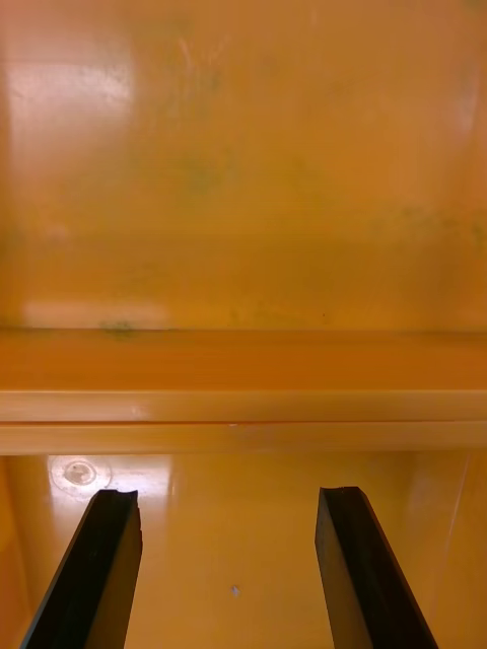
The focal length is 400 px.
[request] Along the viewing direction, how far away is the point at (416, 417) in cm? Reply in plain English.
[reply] In this image, the depth of the point at (416, 417) is roughly 17.6 cm.
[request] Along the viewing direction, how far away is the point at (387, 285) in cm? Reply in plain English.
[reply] In this image, the depth of the point at (387, 285) is roughly 22.6 cm.
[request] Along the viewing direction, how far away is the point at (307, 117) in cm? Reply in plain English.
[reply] In this image, the depth of the point at (307, 117) is roughly 19.8 cm.
